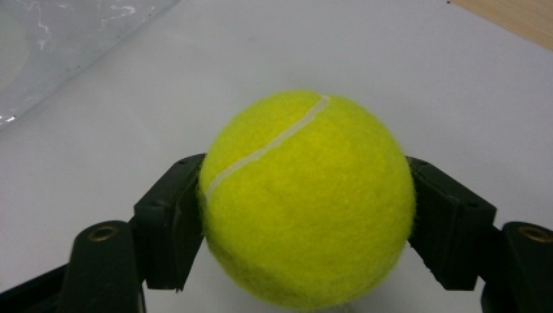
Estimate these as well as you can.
Query: How wide is the tennis ball at (305, 192) from the gripper's point of view?
Result: Maybe 59 mm.
Query: What is the distance between the camera and the tennis ball at (305, 192)?
Result: It's about 67 mm away.
